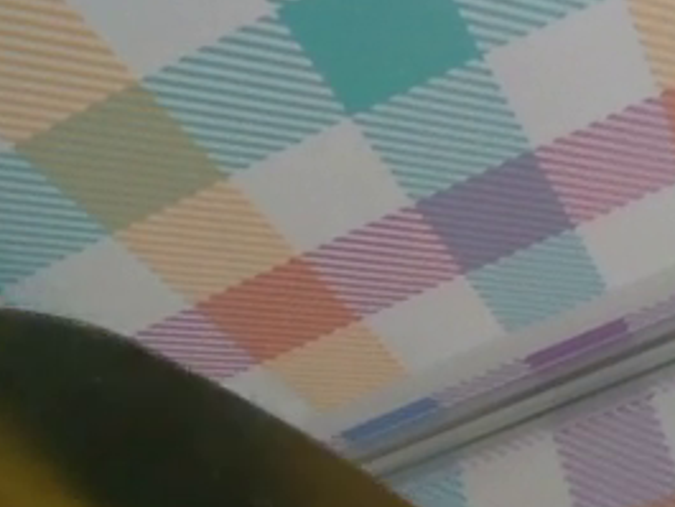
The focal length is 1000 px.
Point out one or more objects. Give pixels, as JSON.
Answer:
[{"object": "dark band", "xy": [187, 475]}]

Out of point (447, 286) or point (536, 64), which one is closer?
point (536, 64)

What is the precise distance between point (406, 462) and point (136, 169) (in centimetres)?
37.6

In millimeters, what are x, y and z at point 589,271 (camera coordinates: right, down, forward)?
(193, 14, 750)

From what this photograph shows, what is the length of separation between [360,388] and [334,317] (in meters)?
0.097

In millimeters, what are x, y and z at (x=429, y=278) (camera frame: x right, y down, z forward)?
(69, 19, 738)

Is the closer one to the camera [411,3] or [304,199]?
[411,3]

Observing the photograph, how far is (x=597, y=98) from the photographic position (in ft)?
2.054

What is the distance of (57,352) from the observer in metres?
0.088

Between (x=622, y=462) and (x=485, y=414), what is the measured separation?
0.409 ft

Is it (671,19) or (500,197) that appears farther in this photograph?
(500,197)

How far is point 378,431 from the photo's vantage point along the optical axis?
2.879 feet

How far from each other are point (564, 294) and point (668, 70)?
21.7cm

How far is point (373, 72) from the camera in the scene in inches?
23.48

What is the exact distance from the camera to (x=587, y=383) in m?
0.816

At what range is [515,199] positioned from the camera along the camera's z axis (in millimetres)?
687

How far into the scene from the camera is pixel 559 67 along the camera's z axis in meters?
0.604

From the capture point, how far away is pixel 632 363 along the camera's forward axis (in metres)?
0.804
